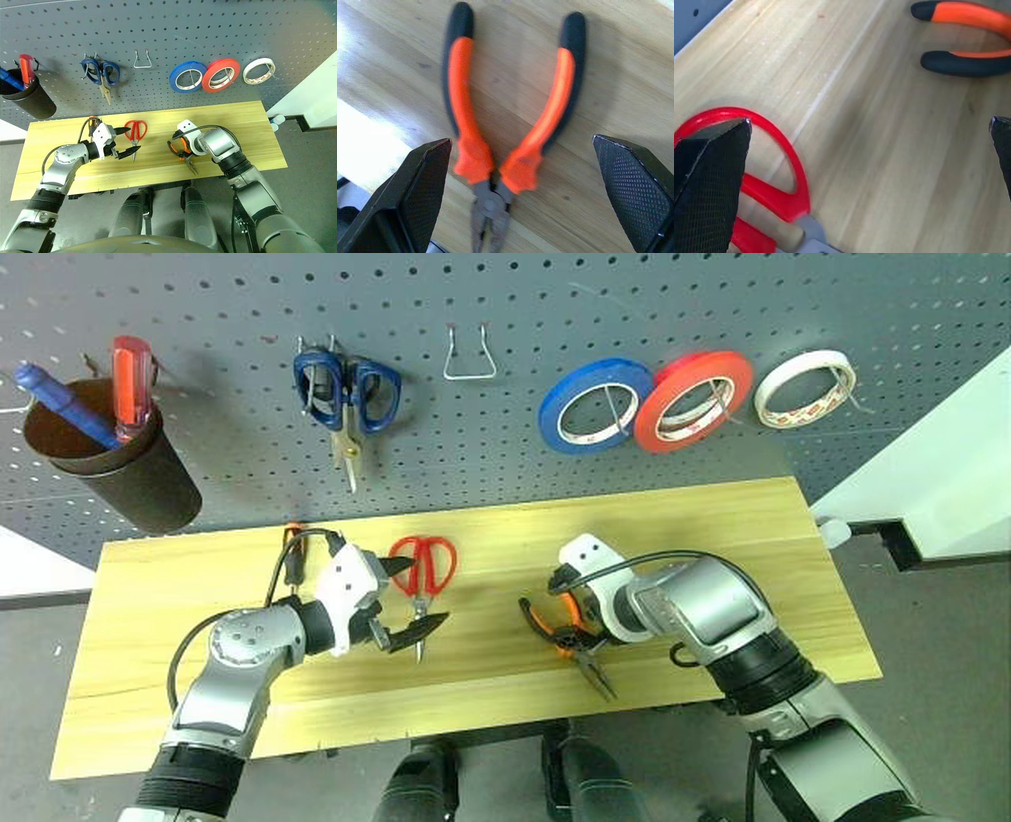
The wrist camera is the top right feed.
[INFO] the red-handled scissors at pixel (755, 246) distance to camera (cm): 16
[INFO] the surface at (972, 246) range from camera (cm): 17
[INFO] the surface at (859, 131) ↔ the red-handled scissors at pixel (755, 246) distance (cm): 8
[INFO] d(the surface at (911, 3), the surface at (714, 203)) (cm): 22
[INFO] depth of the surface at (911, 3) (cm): 25
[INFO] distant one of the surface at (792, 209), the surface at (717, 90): surface at (717, 90)
